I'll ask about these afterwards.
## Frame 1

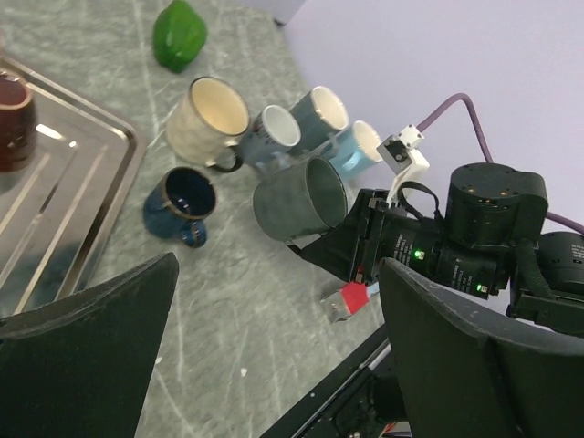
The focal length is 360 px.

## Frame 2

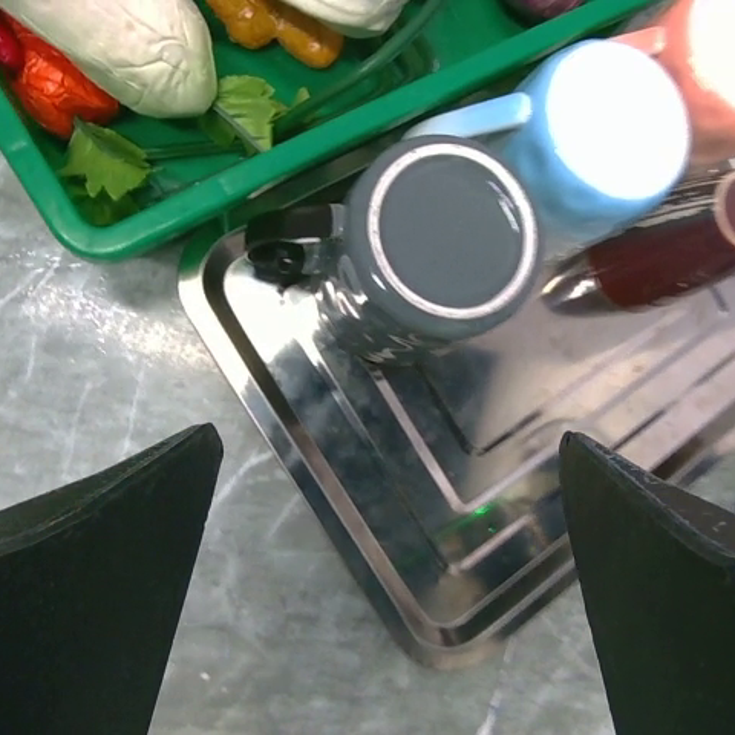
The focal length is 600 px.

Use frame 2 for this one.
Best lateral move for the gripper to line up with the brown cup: right.
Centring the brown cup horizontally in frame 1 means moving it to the right.
